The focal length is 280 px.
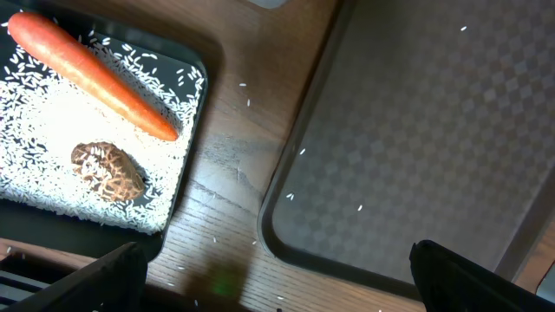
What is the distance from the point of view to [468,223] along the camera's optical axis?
310mm

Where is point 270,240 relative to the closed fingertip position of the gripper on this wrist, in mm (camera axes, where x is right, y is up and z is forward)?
(-9, -52, 192)

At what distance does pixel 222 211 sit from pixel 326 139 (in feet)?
0.408

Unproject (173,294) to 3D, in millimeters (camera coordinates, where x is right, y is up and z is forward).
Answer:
(-111, -144, 292)

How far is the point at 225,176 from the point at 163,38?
0.431 feet

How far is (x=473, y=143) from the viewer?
0.290 metres

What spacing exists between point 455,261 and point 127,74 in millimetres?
262

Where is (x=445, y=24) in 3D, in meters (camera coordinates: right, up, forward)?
(0.155, 0.124, 0.262)

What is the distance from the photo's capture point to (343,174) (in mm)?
282

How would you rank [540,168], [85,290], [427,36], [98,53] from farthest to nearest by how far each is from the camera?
[540,168]
[427,36]
[98,53]
[85,290]

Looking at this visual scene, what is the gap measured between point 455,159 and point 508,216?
10.0 cm

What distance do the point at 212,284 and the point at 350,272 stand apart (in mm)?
149

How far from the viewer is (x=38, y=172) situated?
248 mm

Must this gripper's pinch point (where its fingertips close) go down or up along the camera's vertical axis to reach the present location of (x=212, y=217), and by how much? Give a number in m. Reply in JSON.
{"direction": "down", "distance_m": 0.026}

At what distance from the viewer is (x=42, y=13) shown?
221 mm

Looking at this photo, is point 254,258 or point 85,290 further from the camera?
point 254,258

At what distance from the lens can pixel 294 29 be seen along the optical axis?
0.818 feet

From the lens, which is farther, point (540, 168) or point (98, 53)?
point (540, 168)

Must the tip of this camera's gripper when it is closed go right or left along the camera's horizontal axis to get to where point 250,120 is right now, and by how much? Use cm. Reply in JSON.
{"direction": "left", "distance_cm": 2.6}

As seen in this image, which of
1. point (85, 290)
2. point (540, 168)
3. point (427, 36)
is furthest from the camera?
point (540, 168)

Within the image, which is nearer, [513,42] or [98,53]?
[98,53]

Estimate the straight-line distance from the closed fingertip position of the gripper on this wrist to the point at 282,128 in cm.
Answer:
18.2

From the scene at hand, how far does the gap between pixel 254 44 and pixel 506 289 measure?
0.781 feet

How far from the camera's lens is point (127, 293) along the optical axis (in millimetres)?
84

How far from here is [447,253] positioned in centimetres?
8.1

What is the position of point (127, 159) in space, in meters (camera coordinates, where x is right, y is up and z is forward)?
(-0.136, -0.003, 0.251)

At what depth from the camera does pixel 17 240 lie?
23.6 cm
